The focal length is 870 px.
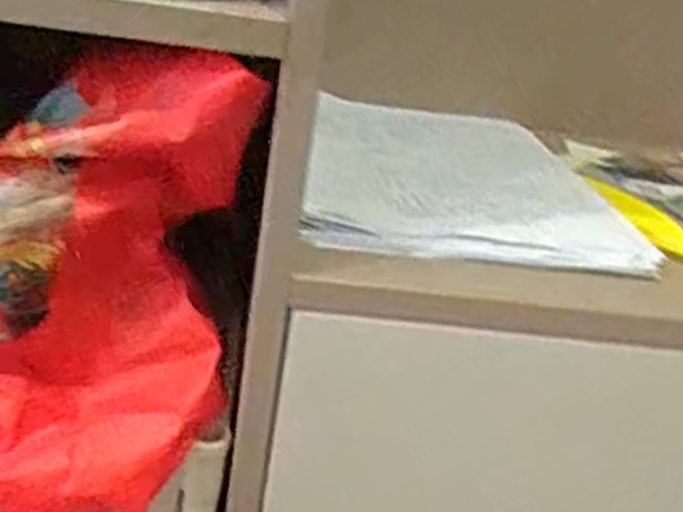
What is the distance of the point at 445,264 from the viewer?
48.7 centimetres

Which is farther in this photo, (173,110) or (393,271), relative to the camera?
(393,271)

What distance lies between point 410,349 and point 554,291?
0.279 feet

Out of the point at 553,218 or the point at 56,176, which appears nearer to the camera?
the point at 56,176

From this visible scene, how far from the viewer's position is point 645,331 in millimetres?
483

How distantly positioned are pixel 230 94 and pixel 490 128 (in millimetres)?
367

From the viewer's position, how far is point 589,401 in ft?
1.669

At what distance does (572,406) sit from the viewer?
510mm

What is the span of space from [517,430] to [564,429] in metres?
0.028

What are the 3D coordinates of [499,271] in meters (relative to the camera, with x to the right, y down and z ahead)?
(0.088, 0.008, 0.489)

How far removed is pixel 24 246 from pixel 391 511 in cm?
27.0

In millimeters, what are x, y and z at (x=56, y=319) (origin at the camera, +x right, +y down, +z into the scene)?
(-153, 34, 463)

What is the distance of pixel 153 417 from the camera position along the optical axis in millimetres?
466

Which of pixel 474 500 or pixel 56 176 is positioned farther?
pixel 474 500

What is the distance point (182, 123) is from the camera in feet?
1.355

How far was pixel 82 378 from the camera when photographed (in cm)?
48.1

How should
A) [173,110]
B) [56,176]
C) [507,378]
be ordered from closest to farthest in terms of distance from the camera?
[173,110]
[56,176]
[507,378]

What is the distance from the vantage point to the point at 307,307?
454mm

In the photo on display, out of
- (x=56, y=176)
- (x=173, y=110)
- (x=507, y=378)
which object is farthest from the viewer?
(x=507, y=378)

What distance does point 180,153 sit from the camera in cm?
43.1

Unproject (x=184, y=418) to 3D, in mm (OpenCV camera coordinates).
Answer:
(-85, 88, 471)

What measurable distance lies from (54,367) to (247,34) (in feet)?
0.706

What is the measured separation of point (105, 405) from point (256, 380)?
0.087 metres
